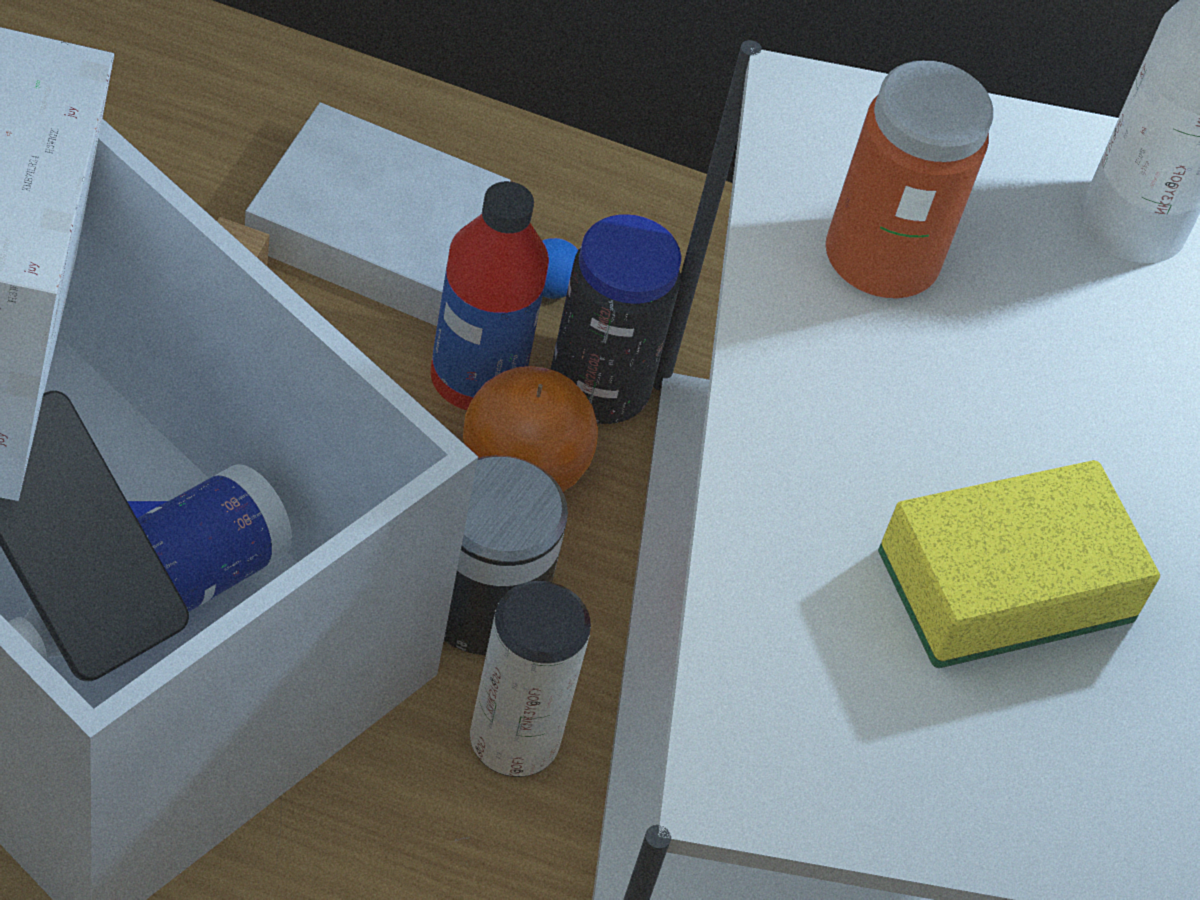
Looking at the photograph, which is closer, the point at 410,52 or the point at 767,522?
the point at 767,522

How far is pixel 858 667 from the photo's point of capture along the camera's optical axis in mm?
1273

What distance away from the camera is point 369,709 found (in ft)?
5.090

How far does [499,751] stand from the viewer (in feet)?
5.059

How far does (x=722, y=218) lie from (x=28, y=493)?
58.1cm

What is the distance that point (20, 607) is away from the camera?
1580 mm

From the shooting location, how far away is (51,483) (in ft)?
4.808

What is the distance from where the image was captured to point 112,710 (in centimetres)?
130.2

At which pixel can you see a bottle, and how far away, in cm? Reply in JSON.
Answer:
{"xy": [489, 295], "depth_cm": 162.5}

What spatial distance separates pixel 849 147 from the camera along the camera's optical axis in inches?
57.99

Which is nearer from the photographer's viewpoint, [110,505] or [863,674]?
[863,674]

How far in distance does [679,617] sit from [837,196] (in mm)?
309

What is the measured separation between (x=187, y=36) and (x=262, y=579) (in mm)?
455

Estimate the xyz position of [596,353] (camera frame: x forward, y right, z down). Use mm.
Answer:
(1665, -2, -60)

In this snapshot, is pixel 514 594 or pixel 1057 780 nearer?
pixel 1057 780

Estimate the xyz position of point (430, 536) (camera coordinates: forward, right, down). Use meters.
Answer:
(1.447, -0.091, 0.046)

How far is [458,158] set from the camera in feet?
6.049

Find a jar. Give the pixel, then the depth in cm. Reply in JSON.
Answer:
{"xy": [618, 313], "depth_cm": 163.1}

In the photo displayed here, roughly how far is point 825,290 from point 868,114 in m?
0.107
